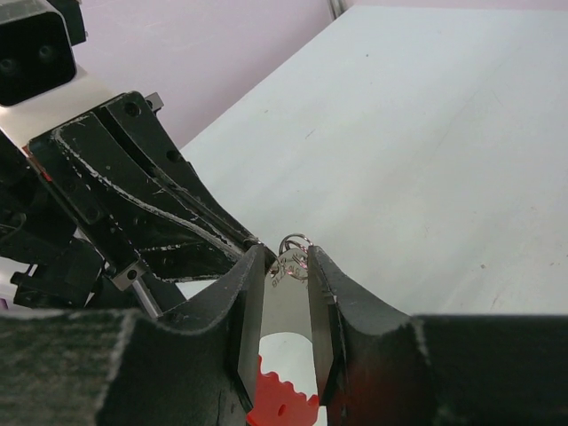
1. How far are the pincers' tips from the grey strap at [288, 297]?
About 39 millimetres.
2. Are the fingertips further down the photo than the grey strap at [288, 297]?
No.
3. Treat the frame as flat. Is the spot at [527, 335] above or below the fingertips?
Below.
